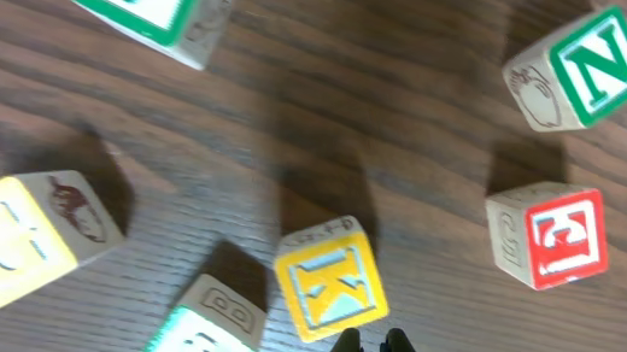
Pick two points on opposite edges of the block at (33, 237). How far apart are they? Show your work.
Real span: about 3.1 cm
Edge pixels: (3, 177), (54, 278)
Span in pixels = sqrt((54 - 3)^2 + (278 - 177)^2) = 113 px
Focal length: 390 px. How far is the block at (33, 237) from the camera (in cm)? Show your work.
Depth = focal length * real span / span in pixels = 390 * 3.1 / 113 = 10.7 cm
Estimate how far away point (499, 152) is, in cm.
15.7
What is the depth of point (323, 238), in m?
0.126
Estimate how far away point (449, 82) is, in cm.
15.0
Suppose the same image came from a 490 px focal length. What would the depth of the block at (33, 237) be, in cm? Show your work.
Depth = focal length * real span / span in pixels = 490 * 3.1 / 113 = 13.4 cm
